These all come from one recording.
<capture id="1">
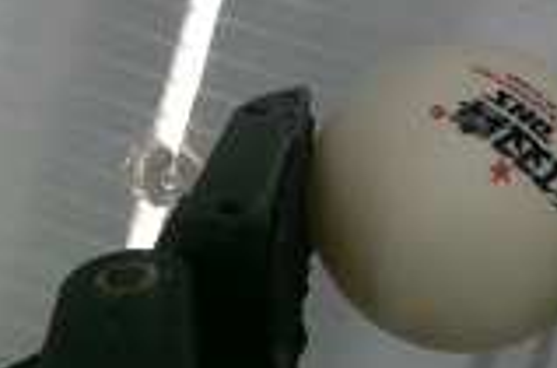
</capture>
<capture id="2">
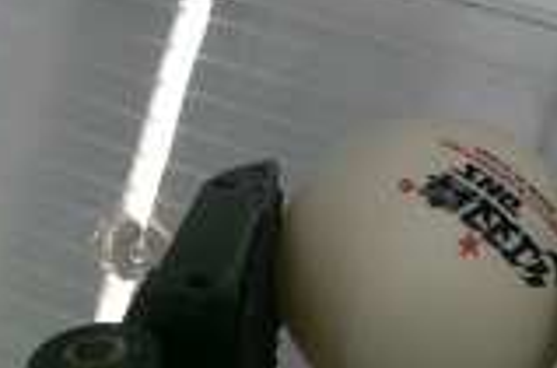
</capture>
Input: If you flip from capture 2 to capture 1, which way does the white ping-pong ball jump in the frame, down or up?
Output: up
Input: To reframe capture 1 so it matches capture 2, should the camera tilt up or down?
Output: up
